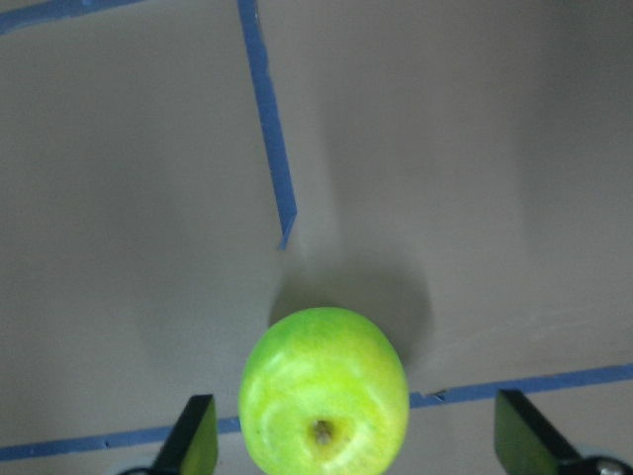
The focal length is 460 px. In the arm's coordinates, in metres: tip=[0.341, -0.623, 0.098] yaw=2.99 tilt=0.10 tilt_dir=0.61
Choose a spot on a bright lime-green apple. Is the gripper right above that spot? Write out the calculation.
Bright lime-green apple: at (323, 391)
Where the gripper would land: (353, 353)
Error right in the image ≈ -0.013 m
Error up in the image ≈ -0.015 m
Image right, in the arm's axes = (cos(yaw), sin(yaw)) = (cos(2.99), sin(2.99)) = (-0.989, 0.151)
Image up, in the arm's axes = (-sin(yaw), cos(yaw)) = (-0.151, -0.989)
Move = error right * image right + error up * image up = -0.013 * (-0.989, 0.151) + (-0.015) * (-0.151, -0.989) = (0.015, 0.013) m
Goal = tip + move = (0.341, -0.623) + (0.015, 0.013) = (0.356, -0.610) m
Length of the move = sqrt(0.015^2 + 0.013^2) = 0.01985 m
Lined up (within 0.02 m)? 0.01985 < 0.02, so yes
